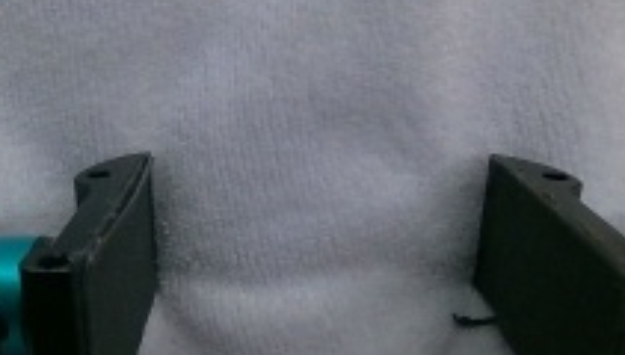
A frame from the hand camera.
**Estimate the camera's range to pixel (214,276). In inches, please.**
About 4 inches from the camera.

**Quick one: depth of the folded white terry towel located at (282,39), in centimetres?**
About 13 centimetres from the camera.

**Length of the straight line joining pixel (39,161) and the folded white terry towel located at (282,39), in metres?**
Just about 0.05 metres.

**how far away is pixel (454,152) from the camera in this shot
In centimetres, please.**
About 12 centimetres from the camera.

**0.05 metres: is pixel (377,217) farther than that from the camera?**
Yes

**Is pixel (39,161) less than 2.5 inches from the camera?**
No

